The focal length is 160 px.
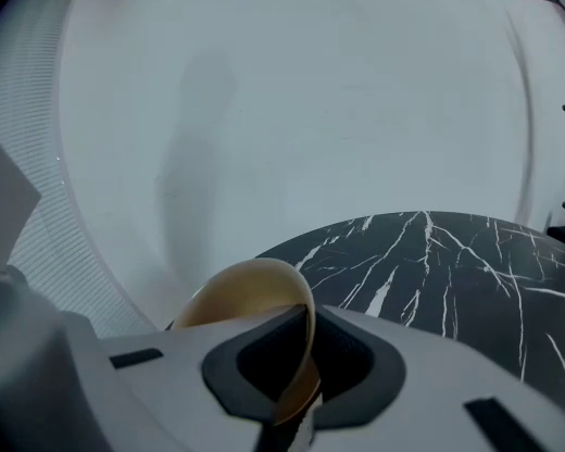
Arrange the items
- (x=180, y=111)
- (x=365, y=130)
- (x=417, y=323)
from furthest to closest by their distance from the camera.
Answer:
(x=180, y=111) > (x=365, y=130) > (x=417, y=323)

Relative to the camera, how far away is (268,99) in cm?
42.8

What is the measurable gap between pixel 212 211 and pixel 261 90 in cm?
47.7

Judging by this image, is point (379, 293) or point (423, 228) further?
point (423, 228)

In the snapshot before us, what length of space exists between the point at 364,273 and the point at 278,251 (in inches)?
6.97

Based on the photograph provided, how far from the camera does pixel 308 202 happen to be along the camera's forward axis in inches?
21.31

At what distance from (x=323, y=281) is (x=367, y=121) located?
0.455 meters

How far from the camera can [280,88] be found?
1.326ft

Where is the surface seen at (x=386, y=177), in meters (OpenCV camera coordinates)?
(0.320, -0.154, 0.436)

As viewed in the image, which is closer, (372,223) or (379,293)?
(379,293)

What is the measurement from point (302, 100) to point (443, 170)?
1.651 ft

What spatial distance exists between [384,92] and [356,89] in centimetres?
8.0

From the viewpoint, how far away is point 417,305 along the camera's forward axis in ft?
0.460

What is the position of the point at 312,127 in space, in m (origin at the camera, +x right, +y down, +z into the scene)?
(0.081, -0.292, 0.435)

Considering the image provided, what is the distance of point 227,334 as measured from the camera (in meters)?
0.067

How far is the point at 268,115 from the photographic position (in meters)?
0.450

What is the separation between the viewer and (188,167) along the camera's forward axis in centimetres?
60.3

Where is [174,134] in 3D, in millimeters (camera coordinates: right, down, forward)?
(-437, -356, 553)

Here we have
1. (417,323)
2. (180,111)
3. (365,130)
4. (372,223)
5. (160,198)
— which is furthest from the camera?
(160,198)

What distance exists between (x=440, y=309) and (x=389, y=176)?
0.429 metres

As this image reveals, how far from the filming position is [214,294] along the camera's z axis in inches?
5.60

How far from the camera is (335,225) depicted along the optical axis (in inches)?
14.73

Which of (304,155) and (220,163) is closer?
(304,155)
